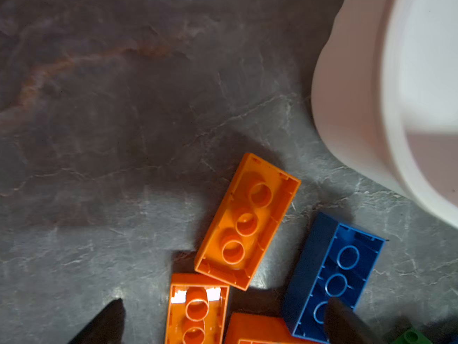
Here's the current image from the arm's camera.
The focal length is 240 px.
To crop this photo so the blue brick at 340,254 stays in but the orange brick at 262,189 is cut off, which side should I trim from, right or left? Left
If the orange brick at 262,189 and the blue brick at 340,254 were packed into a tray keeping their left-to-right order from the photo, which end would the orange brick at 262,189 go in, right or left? Left
